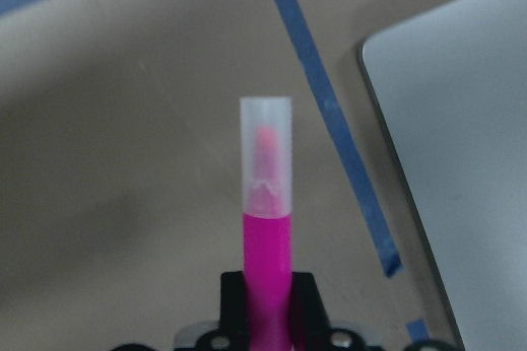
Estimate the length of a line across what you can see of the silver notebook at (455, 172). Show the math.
Real size ≈ 17.5 cm
Edge pixels: (455, 0), (455, 334)
Size in pixels = 334 - 0 = 334 px
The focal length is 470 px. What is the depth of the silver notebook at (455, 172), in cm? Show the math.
Distance = focal length × real size / size in pixels = 470 × 17.5 / 334 = 24.6 cm
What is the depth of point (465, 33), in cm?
22.3
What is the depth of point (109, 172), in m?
0.23
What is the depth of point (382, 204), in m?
0.24
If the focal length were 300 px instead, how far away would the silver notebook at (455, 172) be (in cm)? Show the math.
Distance = focal length × real size / size in pixels = 300 × 17.5 / 334 = 15.7 cm
